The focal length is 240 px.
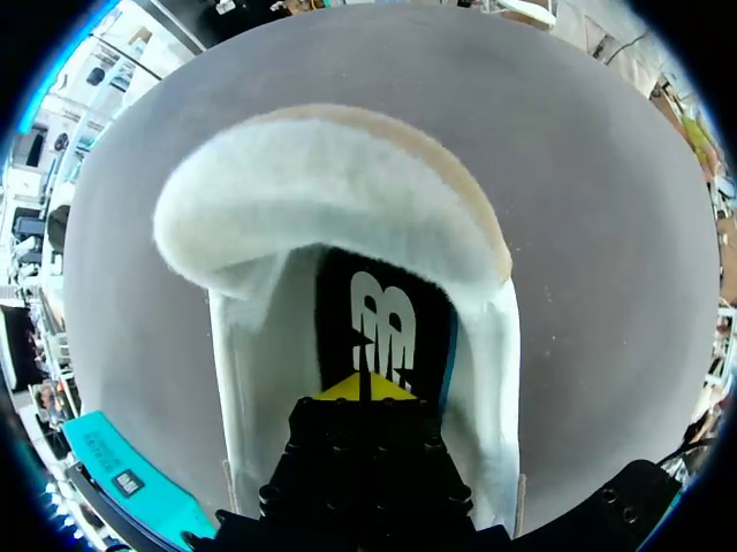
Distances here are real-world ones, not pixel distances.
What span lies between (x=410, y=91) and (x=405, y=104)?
0.014m

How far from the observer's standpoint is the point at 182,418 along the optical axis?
0.161 m

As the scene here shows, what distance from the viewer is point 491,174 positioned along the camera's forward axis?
0.125 m

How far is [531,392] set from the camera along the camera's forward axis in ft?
0.397

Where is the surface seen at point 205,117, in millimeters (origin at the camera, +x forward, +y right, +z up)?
(157, -156, 159)

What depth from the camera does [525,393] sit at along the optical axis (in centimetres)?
12.2

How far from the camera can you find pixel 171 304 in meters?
0.159

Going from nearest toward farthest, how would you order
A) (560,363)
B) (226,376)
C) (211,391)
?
(226,376) < (560,363) < (211,391)

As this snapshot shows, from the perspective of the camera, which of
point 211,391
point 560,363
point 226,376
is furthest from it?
point 211,391

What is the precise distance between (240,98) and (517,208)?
241 millimetres

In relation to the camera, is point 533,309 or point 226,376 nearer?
point 226,376

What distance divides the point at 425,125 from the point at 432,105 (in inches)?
0.83

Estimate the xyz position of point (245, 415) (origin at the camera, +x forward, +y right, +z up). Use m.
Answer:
(0.063, -0.039, -0.044)

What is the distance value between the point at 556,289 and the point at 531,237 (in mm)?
37

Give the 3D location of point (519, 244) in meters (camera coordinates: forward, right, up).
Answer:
(0.123, 0.091, 0.022)

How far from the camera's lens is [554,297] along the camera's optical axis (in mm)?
120

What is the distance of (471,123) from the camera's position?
126 mm

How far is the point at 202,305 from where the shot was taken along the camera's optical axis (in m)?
0.153

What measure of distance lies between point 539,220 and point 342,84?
168 millimetres

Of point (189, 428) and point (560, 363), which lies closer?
point (560, 363)

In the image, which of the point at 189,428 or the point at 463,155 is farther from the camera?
the point at 189,428

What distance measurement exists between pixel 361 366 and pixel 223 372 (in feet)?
0.188

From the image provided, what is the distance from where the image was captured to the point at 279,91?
145 mm
